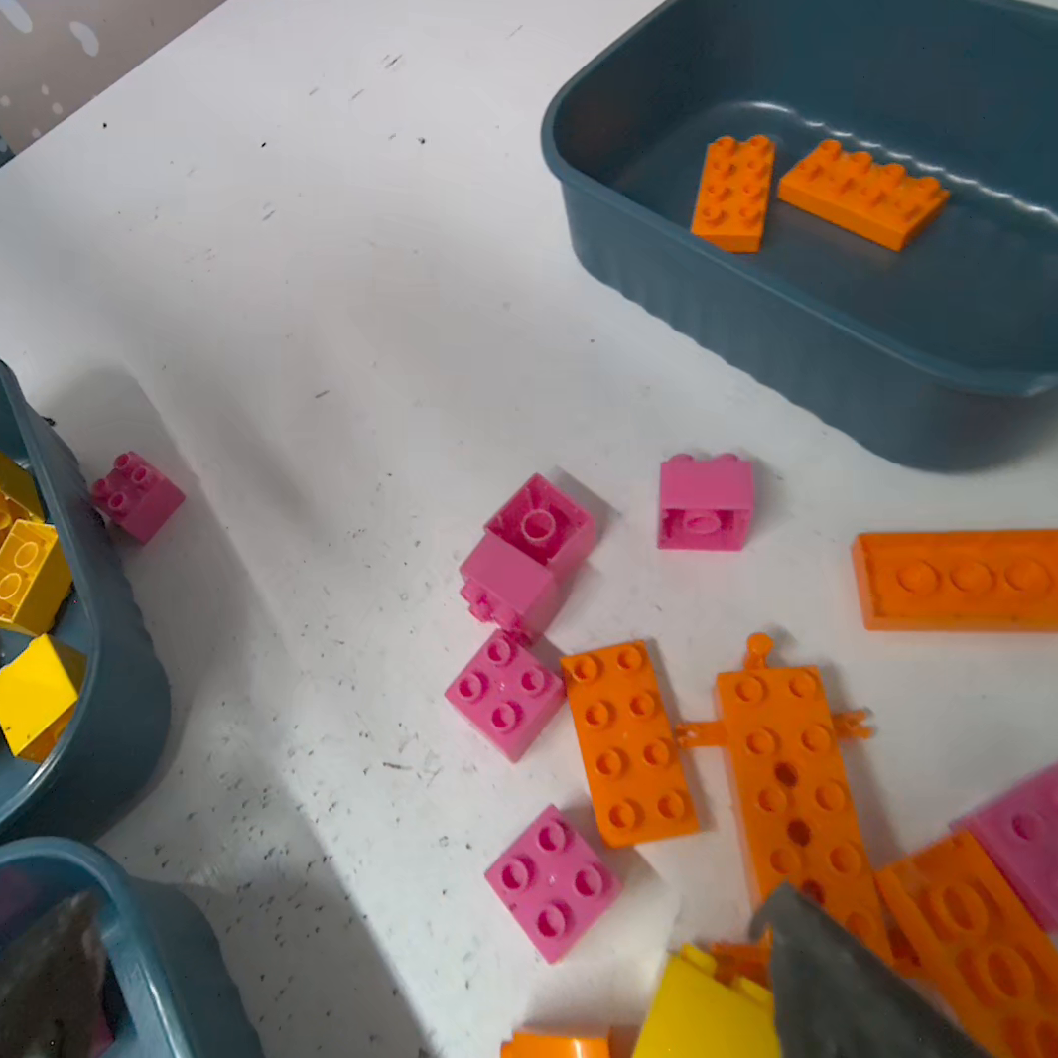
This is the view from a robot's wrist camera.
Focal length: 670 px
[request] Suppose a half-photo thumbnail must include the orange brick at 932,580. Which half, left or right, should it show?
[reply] right
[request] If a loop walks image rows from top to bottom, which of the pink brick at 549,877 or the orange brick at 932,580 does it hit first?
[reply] the orange brick
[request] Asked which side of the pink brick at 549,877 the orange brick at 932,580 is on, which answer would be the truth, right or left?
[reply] right
